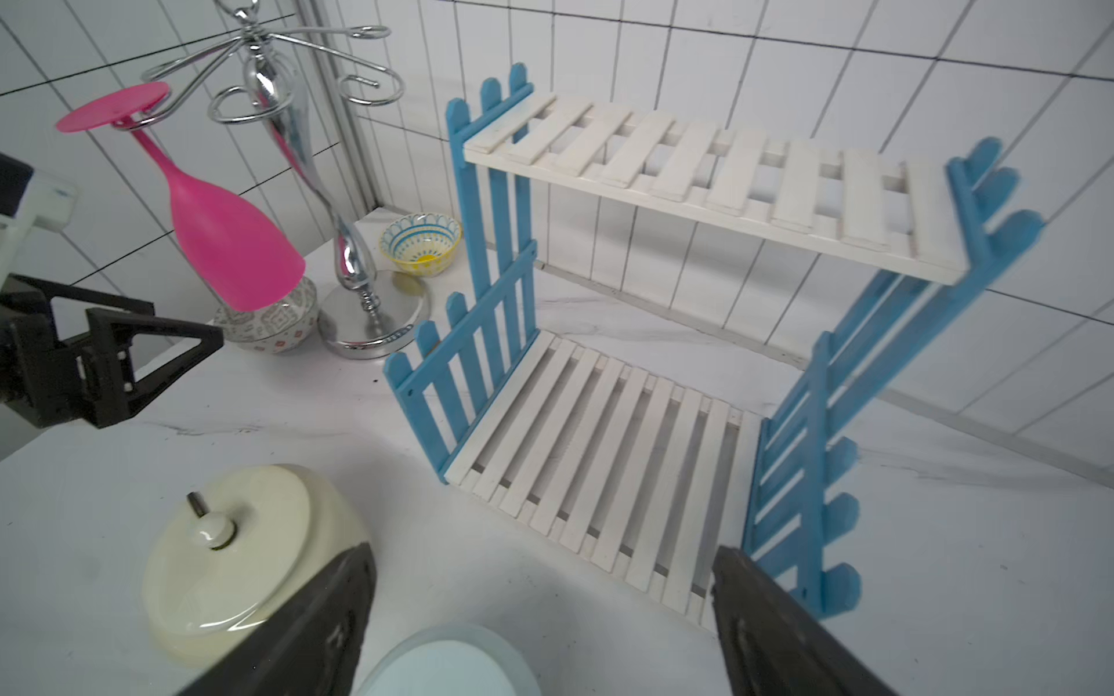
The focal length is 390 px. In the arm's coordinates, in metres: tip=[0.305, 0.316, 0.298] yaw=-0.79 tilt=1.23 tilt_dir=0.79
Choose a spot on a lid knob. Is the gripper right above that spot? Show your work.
Lid knob: pixel (214, 530)
Where the gripper would land: (545, 695)
Error right in the picture ≈ -0.209 m
Error up in the picture ≈ 0.062 m
Picture right, in the arm's axes = (cos(yaw), sin(yaw)) = (cos(-0.79), sin(-0.79)) = (0.704, -0.710)
Picture up, in the arm's axes = (-sin(yaw), cos(yaw)) = (0.710, 0.704)
Move = error right · picture right + error up · picture up = -0.209 · (0.704, -0.710) + 0.062 · (0.710, 0.704) = (-0.103, 0.192) m
Target = tip + move = (0.305, 0.316) + (-0.103, 0.192) = (0.202, 0.508) m
Distance to move = √((-0.103)² + 0.192²) = 0.218 m
Lined up (within 0.02 m)? 0.218 ≥ 0.02, so no
